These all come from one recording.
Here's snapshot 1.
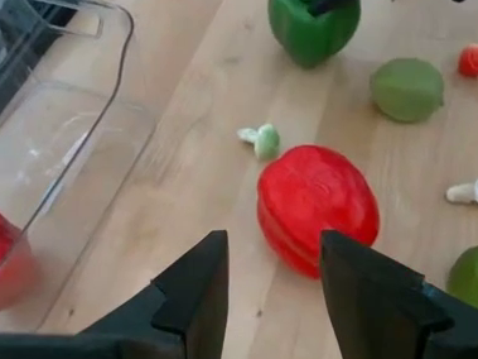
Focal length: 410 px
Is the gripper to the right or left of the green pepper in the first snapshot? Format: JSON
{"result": "left"}
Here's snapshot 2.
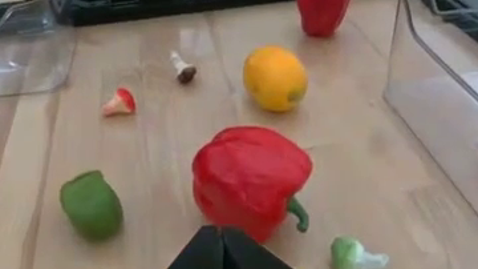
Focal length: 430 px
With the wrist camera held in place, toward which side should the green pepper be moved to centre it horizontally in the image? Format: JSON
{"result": "right"}
